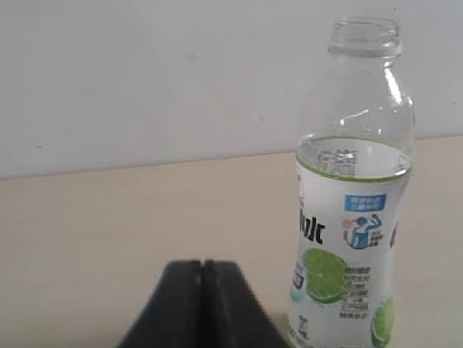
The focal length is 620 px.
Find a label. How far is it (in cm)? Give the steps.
Location: (339, 311)
Edges: (296, 262), (391, 272)
Apparent size = √((391 − 296)² + (272 − 262)²) = 96 px
Real size ≈ 6.2 cm
Distance = focal length × real size / apparent size = 620 × 6.2 / 96 = 40.0 cm
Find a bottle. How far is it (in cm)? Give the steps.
Location: (357, 122)
Edges: (299, 188), (400, 198)
Apparent size = √((400 − 299)² + (198 − 188)²) = 101 px
Real size ≈ 6.0 cm
Distance = focal length × real size / apparent size = 620 × 6.0 / 101 = 36.8 cm
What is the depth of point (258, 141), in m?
0.722
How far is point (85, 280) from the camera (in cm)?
50.8
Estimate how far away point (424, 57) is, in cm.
73.1
